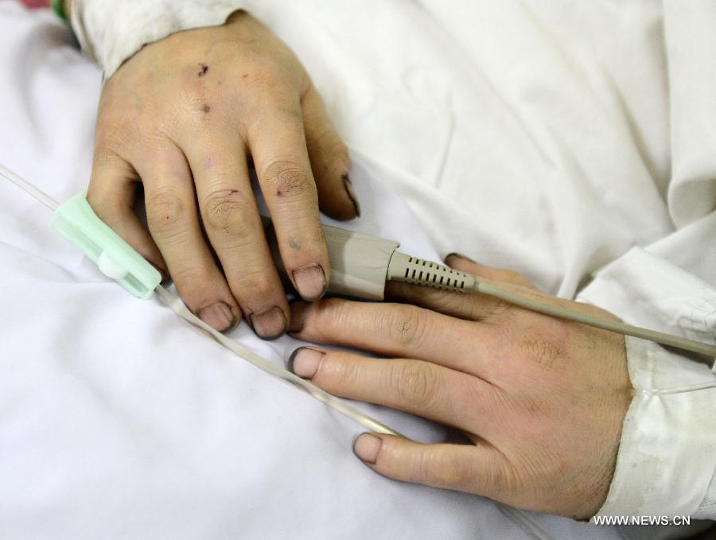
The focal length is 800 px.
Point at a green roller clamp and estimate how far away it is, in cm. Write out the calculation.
Location: (105, 247)
Endpoints: (60, 205), (153, 291)
Apparent size = √((153 - 60)² + (291 - 205)²) = 127 px
True size ≈ 5.0 cm
Depth = focal length · true size / apparent size = 800 · 5.0 / 127 = 31.5 cm
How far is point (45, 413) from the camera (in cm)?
27.9
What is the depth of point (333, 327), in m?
0.325
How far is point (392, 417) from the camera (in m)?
0.322
